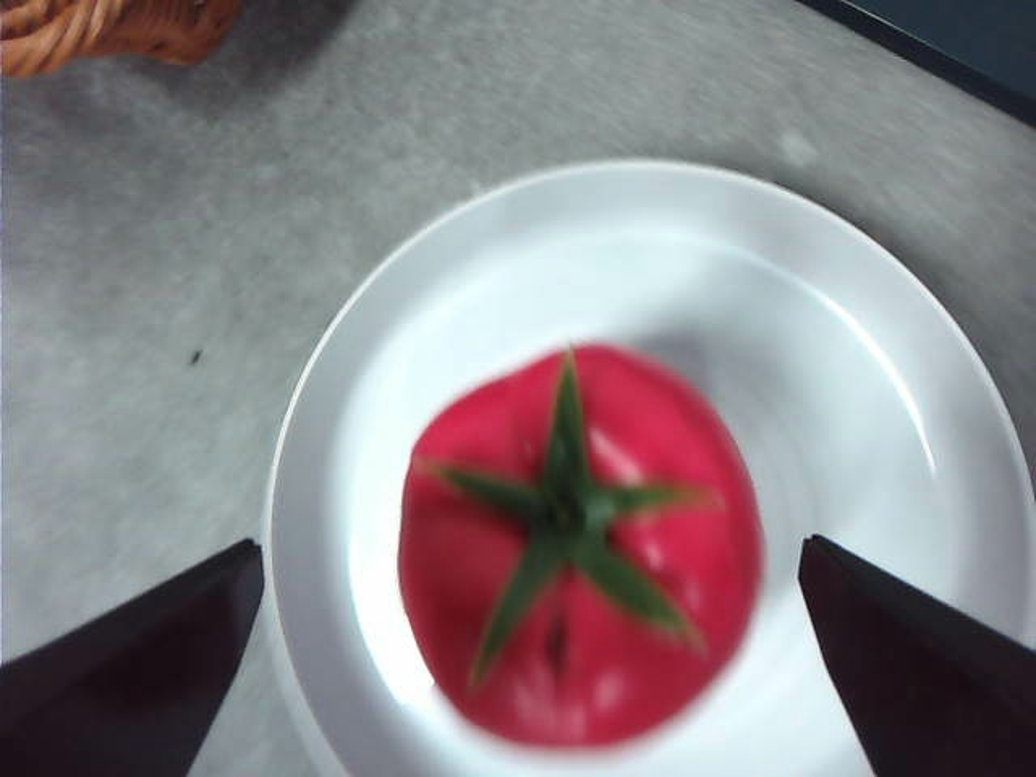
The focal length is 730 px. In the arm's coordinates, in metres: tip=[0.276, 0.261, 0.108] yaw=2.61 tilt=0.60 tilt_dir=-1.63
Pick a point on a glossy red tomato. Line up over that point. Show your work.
Glossy red tomato: at (580, 538)
Where the gripper would land: (553, 557)
Error right in the picture ≈ 0.005 m
Error up in the picture ≈ 0.003 m
Picture right, in the arm's axes = (cos(yaw), sin(yaw)) = (cos(2.61), sin(2.61)) = (-0.862, 0.507)
Picture up, in the arm's axes = (-sin(yaw), cos(yaw)) = (-0.507, -0.862)
Move = error right × picture right + error up × picture up = 0.005 × (-0.862, 0.507) + 0.003 × (-0.507, -0.862) = (-0.006, 0.000) m
Target = tip + move = (0.276, 0.261) + (-0.006, 0.000) = (0.270, 0.261) m
Distance to move = √((-0.006)² + 0.000²) = 0.006 m
Lined up before moving (within 0.02 m)? 0.006 < 0.02, so yes
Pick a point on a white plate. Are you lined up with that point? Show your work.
White plate: at (405, 324)
Where the gripper would land: (553, 557)
Error right in the picture ≈ -0.057 m
Error up in the picture ≈ 0.059 m
Picture right, in the arm's axes = (cos(yaw), sin(yaw)) = (cos(2.61), sin(2.61)) = (-0.862, 0.507)
Picture up, in the arm's axes = (-sin(yaw), cos(yaw)) = (-0.507, -0.862)
Move = error right × picture right + error up × picture up = -0.057 × (-0.862, 0.507) + 0.059 × (-0.507, -0.862) = (0.019, -0.080) m
Target = tip + move = (0.276, 0.261) + (0.019, -0.080) = (0.295, 0.181) m
Distance to move = √(0.019² + (-0.080)²) = 0.082 m
Lined up (within 0.02 m)? 0.082 ≥ 0.02, so no
